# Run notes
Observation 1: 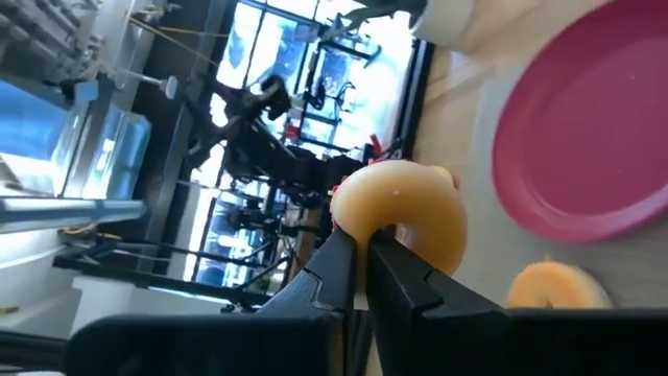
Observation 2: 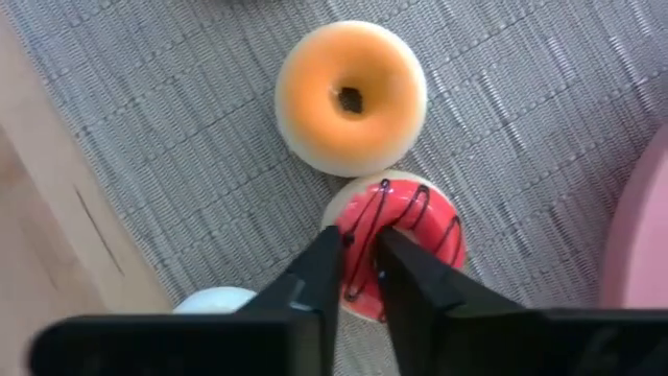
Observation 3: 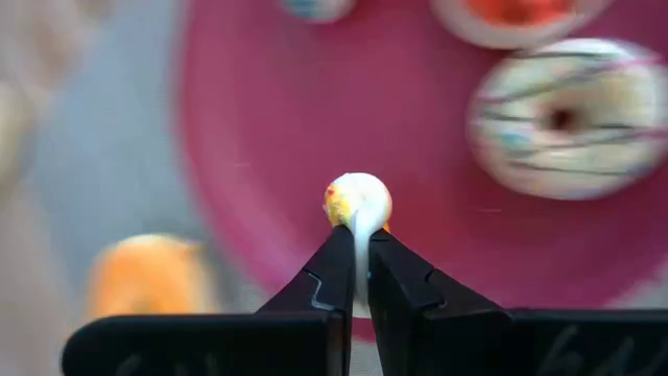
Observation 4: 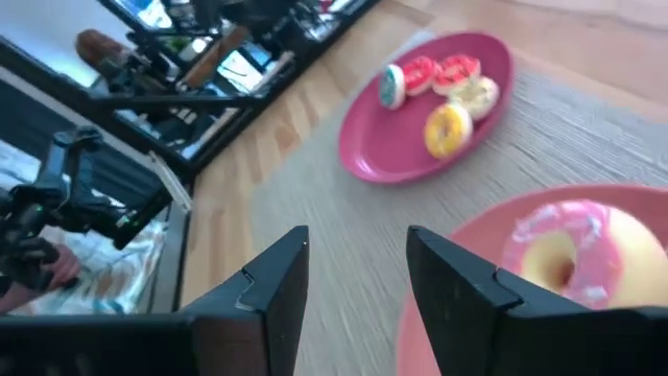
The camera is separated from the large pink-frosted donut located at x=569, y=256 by 0.18 metres.
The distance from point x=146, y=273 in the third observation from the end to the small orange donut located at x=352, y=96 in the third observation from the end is 0.09 metres.
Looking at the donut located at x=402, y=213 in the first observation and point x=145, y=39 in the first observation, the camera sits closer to the donut located at x=402, y=213 in the first observation.
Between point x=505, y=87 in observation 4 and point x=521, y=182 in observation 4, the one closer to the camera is point x=521, y=182 in observation 4.
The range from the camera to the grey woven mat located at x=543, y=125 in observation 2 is 0.12 metres.
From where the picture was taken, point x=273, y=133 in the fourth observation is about 0.60 metres away.
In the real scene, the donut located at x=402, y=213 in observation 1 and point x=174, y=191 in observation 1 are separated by 4.23 metres, point to point.
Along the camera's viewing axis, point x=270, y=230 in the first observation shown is 1.76 metres out.
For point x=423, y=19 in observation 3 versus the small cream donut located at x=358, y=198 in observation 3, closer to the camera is the small cream donut located at x=358, y=198 in observation 3.
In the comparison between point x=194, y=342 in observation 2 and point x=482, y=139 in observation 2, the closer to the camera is point x=194, y=342 in observation 2.
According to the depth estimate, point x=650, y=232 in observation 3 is 0.10 metres from the camera.
